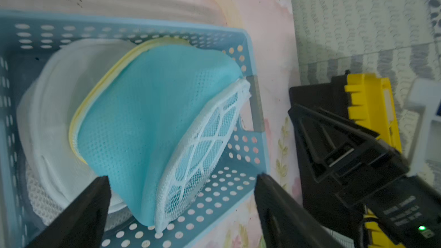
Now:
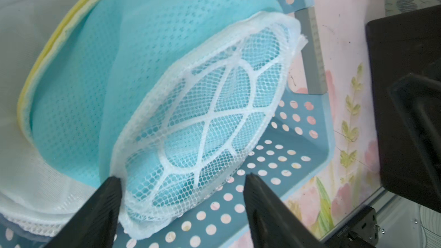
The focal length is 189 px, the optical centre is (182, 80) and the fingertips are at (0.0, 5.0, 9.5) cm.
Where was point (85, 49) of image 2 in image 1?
[129, 84]
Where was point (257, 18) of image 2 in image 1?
[239, 82]
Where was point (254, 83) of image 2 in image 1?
[221, 118]
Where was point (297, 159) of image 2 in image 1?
[247, 179]
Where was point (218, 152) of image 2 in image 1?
[195, 169]
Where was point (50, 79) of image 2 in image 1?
[99, 101]
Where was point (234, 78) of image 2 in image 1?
[214, 114]
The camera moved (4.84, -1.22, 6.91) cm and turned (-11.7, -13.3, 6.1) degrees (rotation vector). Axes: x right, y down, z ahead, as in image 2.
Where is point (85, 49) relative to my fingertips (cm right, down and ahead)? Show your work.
Match in image 1: (129, 84)
Lens distortion: small
Corrected for the turn = (129, 84) rotated by (11.7, 13.3, -6.1) degrees = (173, 49)
Parallax in x = 173 - 85 = 88 px
Pixels from centre = 173 - 182 = -9 px
Depth = (focal length × move right - pixels from centre × move ahead) / parallax = (189 × 4.84 - (-9) × 6.91) / 88 = (914.76 - (-62.19)) / 88 = 976.95 / 88 = 11.1 cm
Right of the camera = (x - centre x) × depth / focal length = (85 - 182) × 11.1 / 189 = -5.7 cm
Down from the camera = (y - centre y) × depth / focal length = (49 - 80) × 11.1 / 189 = -1.8 cm
Offset = (right, down, depth) - fingertips = (-5.7, -1.8, 11.1) - (0.0, 5.0, 9.5) = (-5.7, -6.8, 1.6) cm
Would the fingertips close on that exact spot? no
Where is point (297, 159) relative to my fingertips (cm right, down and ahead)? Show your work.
Match in image 1: (247, 179)
Lens distortion: small, but non-square pixels can throw off triangulation
Estimated depth ≈ 19.8 cm
Right of the camera ≈ 12.1 cm
Down from the camera ≈ 7.8 cm
Offset = (right, down, depth) - fingertips = (12.1, 7.8, 19.8) - (0.0, 5.0, 9.5) = (12.1, 2.8, 10.3) cm
Would the fingertips close on that exact spot? no
